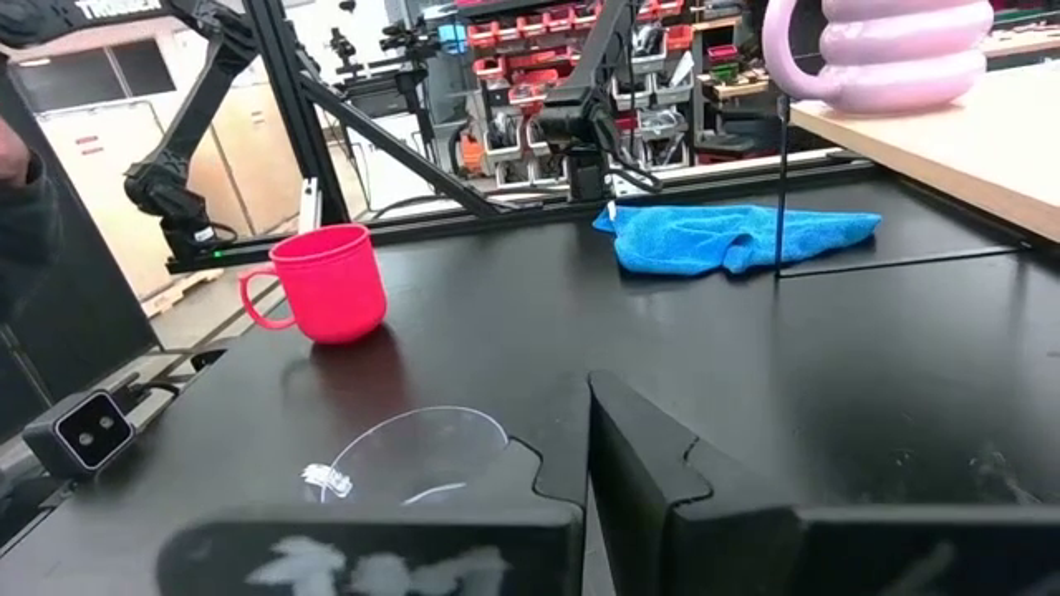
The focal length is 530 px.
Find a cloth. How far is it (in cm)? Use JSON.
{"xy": [674, 240], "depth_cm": 53.8}
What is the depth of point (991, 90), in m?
0.34
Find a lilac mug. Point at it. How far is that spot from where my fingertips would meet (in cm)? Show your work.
Where the fingertips would meet: at (584, 389), depth ~ 10.9 cm
Lilac mug: at (900, 43), depth ~ 29.6 cm
Forward = object depth - fingertip depth = 29.6 - 10.9 = 18.7 cm
Right of the fingertips ~ 19.7 cm
Down from the fingertips ~ -16.2 cm
Distance = sqrt(forward**2 + right**2 + down**2) = sqrt(18.7**2 + 19.7**2 + (-16.2)**2) = 31.6 cm
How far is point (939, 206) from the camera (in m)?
0.56
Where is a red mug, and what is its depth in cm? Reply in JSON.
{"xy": [325, 267], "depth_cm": 45.0}
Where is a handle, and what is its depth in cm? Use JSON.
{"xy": [804, 85], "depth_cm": 32.2}
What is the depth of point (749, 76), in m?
2.26
